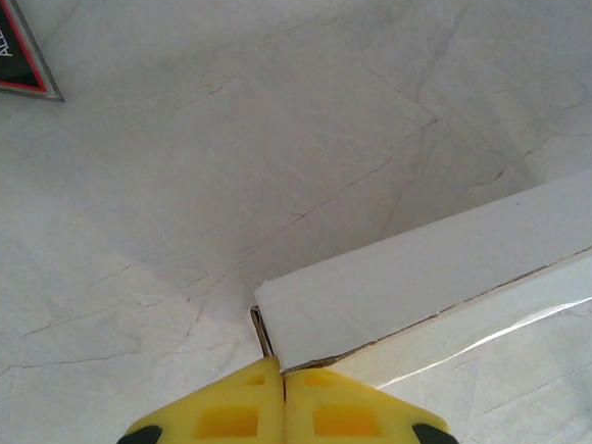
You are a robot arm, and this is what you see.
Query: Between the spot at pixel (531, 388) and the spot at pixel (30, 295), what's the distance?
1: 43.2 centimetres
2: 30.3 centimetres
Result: 2
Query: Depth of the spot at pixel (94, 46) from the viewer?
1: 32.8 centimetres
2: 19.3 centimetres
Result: 2
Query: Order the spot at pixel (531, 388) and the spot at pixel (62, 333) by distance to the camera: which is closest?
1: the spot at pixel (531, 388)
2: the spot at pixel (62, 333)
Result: 2
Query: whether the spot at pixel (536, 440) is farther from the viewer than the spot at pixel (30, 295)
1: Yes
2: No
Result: 1
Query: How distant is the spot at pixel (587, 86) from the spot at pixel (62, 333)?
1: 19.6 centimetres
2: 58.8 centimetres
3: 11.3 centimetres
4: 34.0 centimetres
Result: 4
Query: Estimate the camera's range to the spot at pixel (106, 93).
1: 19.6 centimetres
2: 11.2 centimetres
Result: 1
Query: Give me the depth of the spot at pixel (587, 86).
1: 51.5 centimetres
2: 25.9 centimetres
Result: 2
